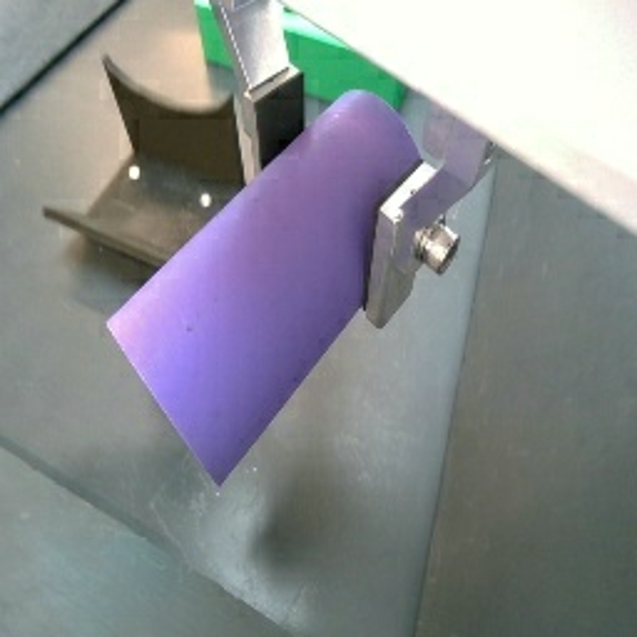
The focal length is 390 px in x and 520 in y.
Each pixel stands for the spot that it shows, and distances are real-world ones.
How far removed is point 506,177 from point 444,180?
28.2 centimetres

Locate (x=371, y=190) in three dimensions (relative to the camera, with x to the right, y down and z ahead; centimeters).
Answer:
(1.9, -3.0, 12.0)

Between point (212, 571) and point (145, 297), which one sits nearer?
point (145, 297)

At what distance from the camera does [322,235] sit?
0.112m

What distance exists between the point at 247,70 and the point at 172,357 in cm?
7.3

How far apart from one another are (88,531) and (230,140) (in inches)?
9.07

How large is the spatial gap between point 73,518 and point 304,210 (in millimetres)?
202

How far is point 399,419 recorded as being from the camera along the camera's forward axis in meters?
0.260

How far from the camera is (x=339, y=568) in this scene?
222 millimetres

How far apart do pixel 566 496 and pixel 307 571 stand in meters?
0.136

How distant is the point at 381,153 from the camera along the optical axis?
0.400 ft

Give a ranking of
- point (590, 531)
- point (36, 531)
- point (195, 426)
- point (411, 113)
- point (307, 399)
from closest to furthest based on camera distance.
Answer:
1. point (195, 426)
2. point (590, 531)
3. point (36, 531)
4. point (307, 399)
5. point (411, 113)

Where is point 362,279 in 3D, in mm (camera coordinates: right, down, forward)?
(16, -9, 125)

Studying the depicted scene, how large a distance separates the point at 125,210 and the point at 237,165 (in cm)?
10.4

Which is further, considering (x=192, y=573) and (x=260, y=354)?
(x=192, y=573)

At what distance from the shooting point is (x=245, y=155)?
0.377 metres

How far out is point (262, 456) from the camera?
252mm

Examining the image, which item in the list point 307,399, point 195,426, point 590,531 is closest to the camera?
point 195,426

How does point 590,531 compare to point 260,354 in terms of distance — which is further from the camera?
point 590,531

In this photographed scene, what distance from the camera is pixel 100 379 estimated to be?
0.277 m

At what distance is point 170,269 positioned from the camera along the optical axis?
0.107 meters

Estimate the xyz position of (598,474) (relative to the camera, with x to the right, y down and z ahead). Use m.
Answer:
(0.128, 0.052, 0.172)

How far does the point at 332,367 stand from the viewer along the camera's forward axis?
27.8 cm
